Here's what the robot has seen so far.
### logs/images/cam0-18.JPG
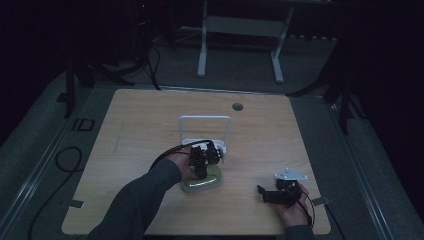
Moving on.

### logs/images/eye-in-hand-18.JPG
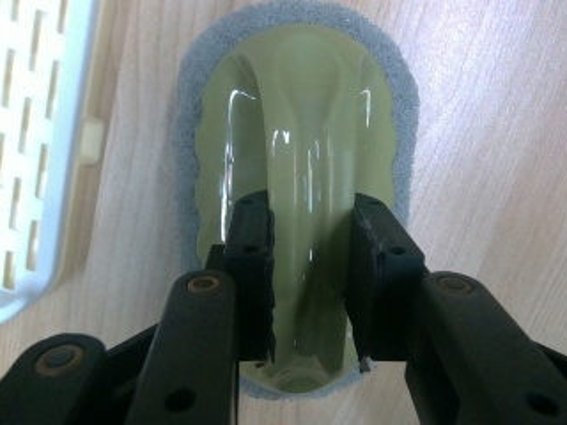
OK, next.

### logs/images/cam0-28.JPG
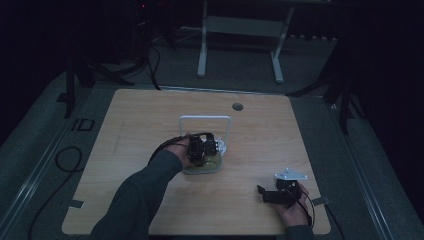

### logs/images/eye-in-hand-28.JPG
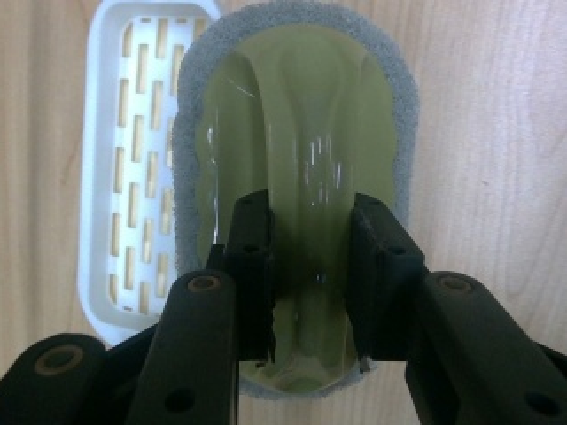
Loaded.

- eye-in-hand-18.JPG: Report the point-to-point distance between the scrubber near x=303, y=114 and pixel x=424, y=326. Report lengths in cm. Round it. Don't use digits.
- five centimetres
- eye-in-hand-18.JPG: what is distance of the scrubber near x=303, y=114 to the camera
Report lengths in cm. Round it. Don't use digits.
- nine centimetres
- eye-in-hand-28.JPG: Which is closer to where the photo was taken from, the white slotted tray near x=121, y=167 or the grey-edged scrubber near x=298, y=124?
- the grey-edged scrubber
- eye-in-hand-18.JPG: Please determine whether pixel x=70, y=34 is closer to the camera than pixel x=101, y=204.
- yes
